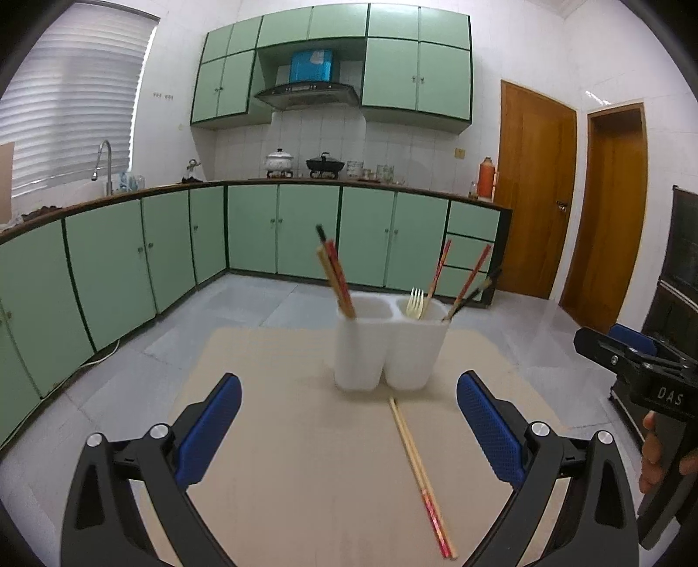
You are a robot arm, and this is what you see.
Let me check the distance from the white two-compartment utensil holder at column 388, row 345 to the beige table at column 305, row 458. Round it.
Roughly 0.17m.

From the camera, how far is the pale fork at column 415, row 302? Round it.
Roughly 0.38m.

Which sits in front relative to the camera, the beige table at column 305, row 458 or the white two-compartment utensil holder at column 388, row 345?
The beige table.

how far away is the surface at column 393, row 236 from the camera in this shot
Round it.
Roughly 1.77m.

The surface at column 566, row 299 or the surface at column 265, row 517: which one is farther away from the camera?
The surface at column 566, row 299.

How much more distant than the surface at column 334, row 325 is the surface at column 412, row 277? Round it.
Roughly 0.35m.

